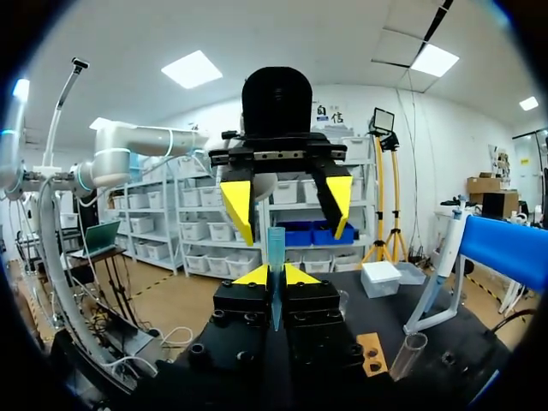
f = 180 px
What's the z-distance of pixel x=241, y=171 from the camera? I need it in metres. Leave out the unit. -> 0.13
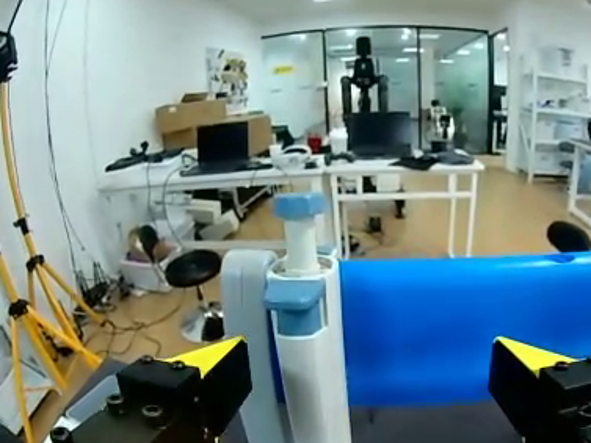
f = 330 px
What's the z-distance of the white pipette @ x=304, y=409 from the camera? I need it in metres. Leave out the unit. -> 0.11
